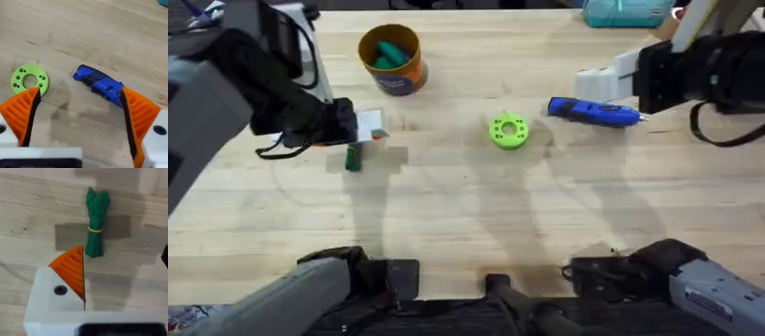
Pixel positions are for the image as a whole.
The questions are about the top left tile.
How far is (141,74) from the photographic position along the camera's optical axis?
0.466 m

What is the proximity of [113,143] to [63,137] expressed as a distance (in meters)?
0.123

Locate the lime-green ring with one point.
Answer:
[30,80]

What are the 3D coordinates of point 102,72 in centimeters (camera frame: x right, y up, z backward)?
(4.5, 2.9, -42.8)

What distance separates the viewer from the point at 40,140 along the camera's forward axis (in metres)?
0.407

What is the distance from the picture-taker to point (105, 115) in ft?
1.427

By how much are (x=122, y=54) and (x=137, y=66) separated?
0.052 metres

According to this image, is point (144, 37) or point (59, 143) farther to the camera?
point (144, 37)

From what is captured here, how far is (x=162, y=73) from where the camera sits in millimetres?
473

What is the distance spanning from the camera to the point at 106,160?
41.5 cm

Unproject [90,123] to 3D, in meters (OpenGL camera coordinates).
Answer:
(0.016, -0.097, -0.427)

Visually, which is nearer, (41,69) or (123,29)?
(41,69)

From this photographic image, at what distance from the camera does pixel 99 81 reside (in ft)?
1.337

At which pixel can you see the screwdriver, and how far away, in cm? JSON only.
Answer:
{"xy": [103, 86], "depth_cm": 40.6}

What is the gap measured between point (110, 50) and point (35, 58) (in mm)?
202

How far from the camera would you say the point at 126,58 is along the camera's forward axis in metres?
0.470

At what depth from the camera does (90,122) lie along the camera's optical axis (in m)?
0.427

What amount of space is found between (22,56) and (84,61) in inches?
6.40
